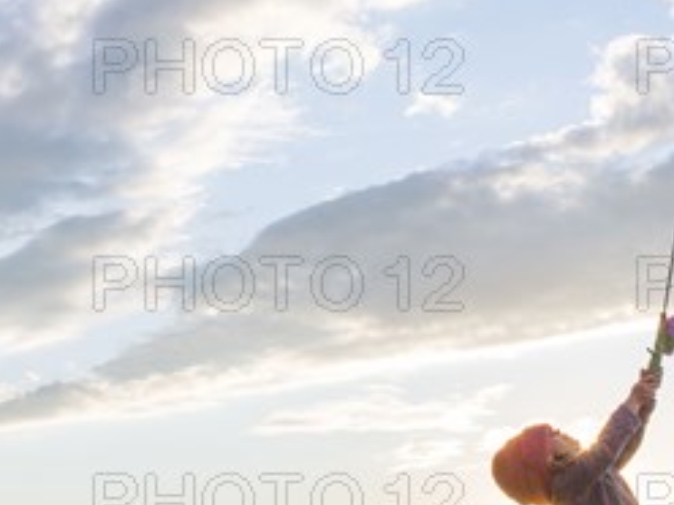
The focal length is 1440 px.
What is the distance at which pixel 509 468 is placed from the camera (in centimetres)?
849

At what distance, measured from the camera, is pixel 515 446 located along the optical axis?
335 inches

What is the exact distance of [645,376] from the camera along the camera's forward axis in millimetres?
8279

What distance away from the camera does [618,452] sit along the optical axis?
8.21 metres
